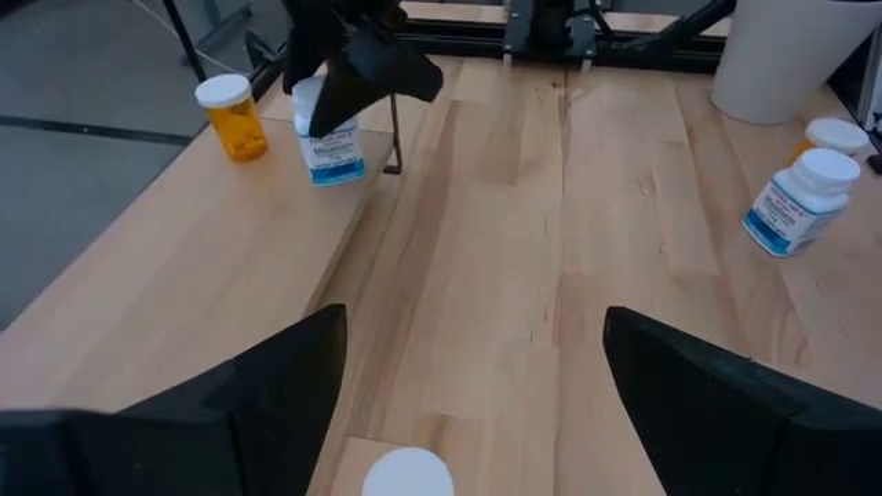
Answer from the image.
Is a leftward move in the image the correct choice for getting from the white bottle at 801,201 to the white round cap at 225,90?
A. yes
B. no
A
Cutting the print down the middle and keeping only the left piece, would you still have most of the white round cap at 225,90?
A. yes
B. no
A
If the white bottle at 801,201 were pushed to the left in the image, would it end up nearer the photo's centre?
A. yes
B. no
A
